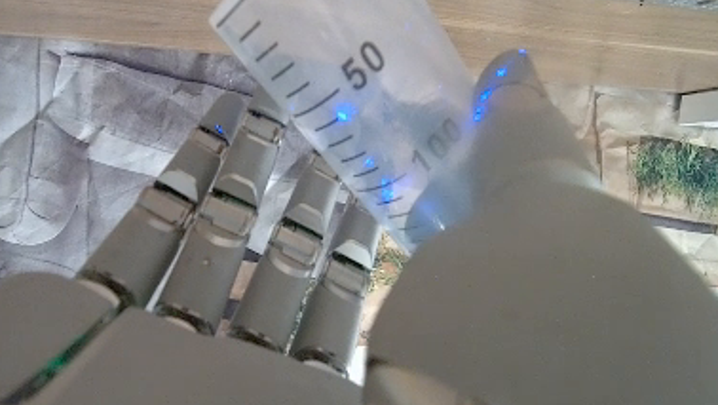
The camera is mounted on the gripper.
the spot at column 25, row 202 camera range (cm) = 44
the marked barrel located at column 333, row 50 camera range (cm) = 10
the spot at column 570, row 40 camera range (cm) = 50
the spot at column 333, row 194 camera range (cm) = 13
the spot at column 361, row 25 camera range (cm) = 10
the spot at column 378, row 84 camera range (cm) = 11
